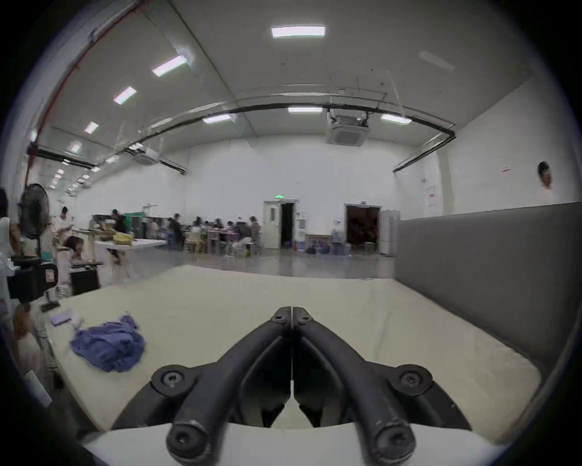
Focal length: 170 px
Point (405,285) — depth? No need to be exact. ~44 in
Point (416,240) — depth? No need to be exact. ~39 in
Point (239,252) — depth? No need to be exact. ~198 in
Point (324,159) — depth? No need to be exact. ~281 in
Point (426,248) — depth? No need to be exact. ~35 in
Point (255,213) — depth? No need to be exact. ~296 in
